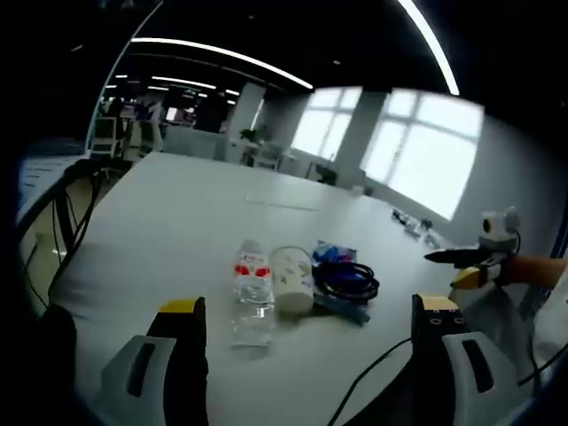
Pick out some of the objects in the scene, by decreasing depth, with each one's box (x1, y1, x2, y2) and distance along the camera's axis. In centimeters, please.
1. green potted plant: [241, 129, 258, 144], 334.5 cm
2. white office chair: [253, 142, 284, 171], 322.6 cm
3. blue snack package: [312, 241, 357, 264], 37.8 cm
4. coiled black cable: [312, 262, 380, 304], 29.0 cm
5. white paper cup: [270, 248, 313, 314], 24.3 cm
6. clear plastic water bottle: [233, 240, 275, 346], 17.2 cm

